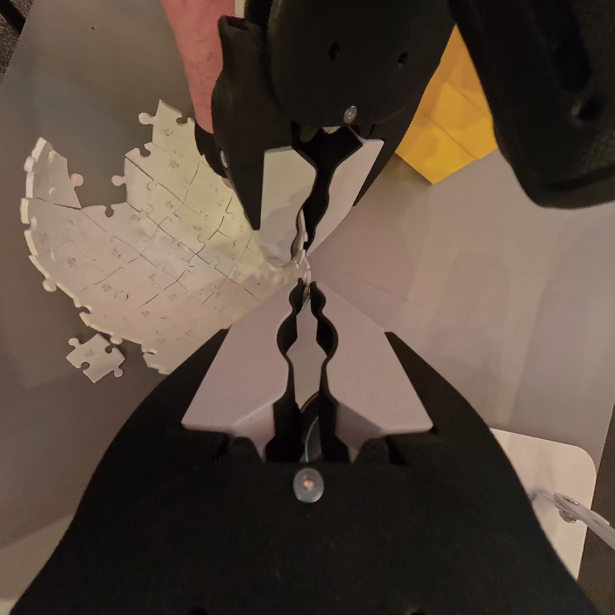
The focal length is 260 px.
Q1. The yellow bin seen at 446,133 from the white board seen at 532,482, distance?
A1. 12.1 inches

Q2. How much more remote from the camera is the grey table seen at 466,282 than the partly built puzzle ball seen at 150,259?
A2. 2.3 inches

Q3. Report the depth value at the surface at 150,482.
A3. 2.1 inches

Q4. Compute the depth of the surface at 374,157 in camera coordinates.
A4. 5.2 inches

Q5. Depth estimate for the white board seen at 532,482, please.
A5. 9.3 inches

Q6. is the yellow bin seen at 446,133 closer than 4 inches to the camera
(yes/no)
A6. No

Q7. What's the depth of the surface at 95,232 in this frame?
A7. 6.0 inches

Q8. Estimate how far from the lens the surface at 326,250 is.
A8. 8.5 inches

